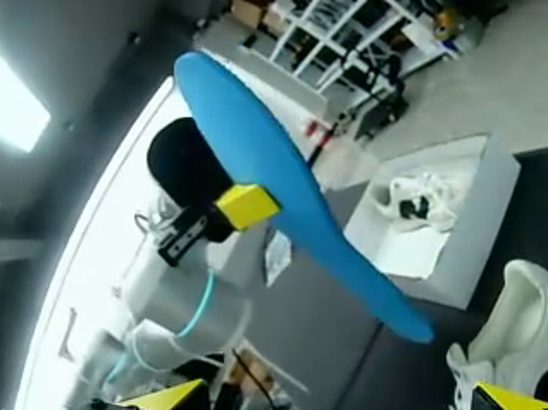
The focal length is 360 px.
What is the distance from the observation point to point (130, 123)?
4.710 meters

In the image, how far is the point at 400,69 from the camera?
3.958 meters

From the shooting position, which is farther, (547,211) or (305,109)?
(305,109)

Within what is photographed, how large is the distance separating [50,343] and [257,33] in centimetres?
529.5

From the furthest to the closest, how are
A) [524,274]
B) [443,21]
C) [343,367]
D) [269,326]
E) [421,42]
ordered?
[421,42]
[443,21]
[269,326]
[343,367]
[524,274]

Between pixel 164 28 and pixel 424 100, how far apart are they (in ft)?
12.577

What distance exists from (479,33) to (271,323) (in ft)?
10.607

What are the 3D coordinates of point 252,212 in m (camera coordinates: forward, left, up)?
(0.227, 0.013, -0.005)

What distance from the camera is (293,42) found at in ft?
15.587

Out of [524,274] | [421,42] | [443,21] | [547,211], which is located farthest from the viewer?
[421,42]

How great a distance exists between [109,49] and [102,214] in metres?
2.184

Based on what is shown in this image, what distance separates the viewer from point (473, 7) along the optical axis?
2.897 metres

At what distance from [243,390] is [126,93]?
413.4 cm

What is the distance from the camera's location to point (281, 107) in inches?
200.80

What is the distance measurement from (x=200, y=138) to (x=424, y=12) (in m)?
3.532

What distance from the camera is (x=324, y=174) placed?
4.668m

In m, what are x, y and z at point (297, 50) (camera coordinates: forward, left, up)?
(4.837, -0.246, 2.181)

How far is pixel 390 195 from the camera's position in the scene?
2.573 feet

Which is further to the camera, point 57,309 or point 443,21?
point 57,309

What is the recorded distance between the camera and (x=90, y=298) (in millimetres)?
4436

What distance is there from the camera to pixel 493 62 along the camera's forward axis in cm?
239.7

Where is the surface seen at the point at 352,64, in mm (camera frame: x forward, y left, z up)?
(4150, -877, 1730)

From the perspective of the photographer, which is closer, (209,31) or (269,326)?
(269,326)
